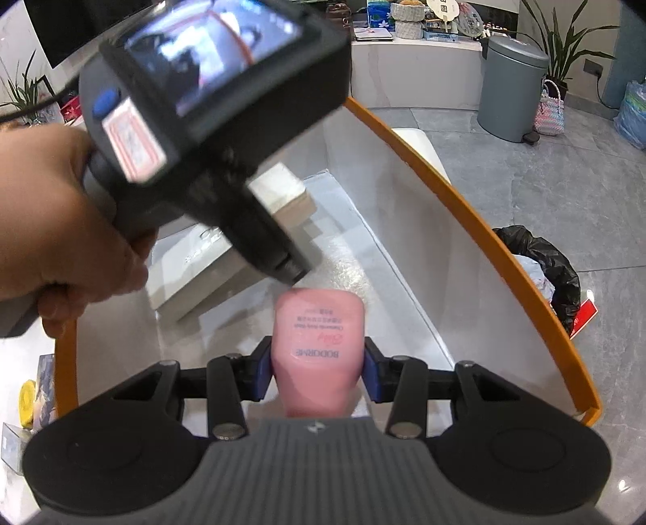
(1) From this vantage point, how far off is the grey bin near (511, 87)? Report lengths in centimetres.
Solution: 75.5 cm.
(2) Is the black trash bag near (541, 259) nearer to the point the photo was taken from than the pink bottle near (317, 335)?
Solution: No.
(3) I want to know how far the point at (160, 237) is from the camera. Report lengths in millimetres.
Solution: 280 mm.
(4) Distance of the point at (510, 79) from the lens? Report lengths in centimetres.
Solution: 73.2 cm.
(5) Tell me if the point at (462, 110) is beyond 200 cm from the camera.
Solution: No.
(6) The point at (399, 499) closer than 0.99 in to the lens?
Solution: No.
